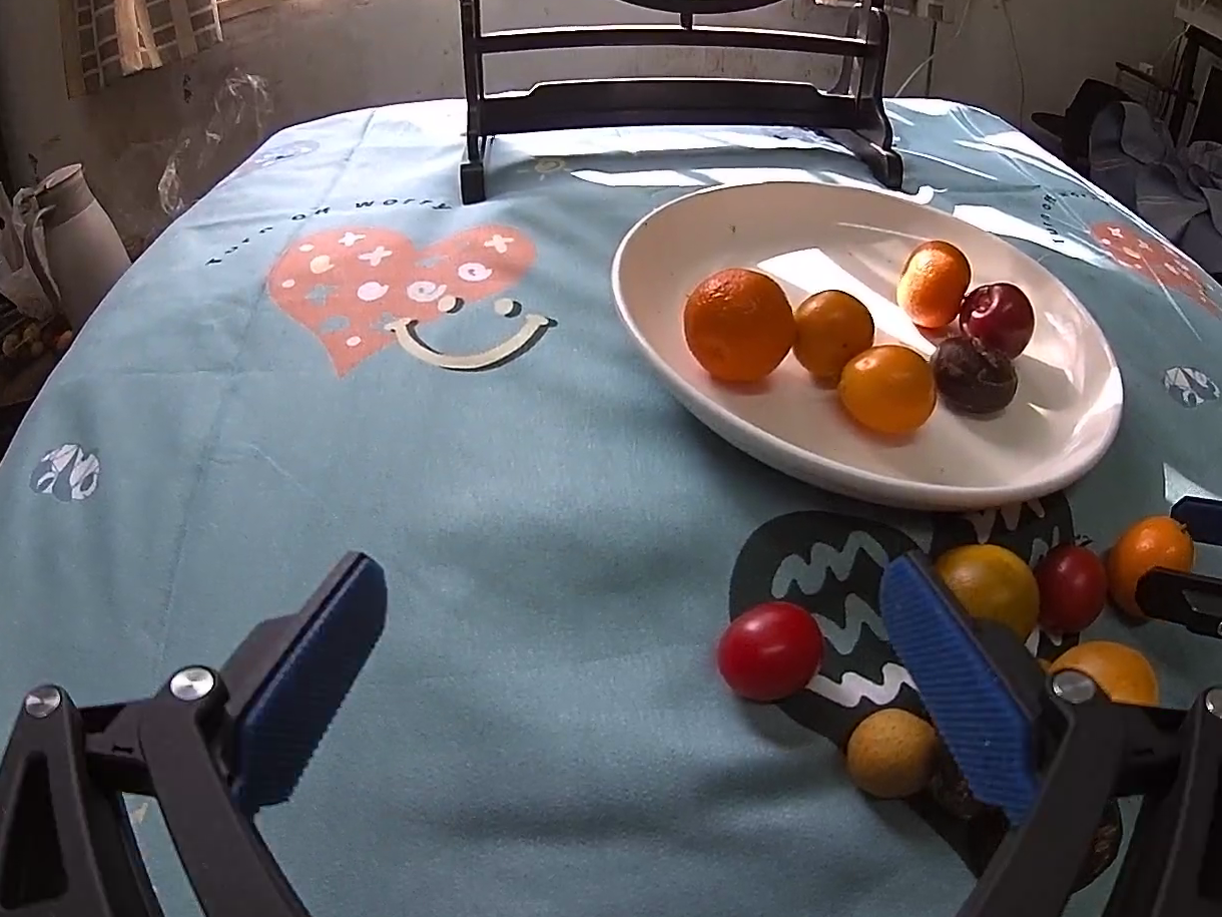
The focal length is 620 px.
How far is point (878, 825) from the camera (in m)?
0.128
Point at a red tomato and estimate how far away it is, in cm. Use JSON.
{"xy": [767, 655], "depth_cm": 15.4}
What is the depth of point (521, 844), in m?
0.127
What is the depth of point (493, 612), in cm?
18.0
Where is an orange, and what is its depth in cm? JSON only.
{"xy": [739, 326], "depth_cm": 23.5}
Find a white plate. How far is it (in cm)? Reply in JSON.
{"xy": [811, 235], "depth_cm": 36.0}
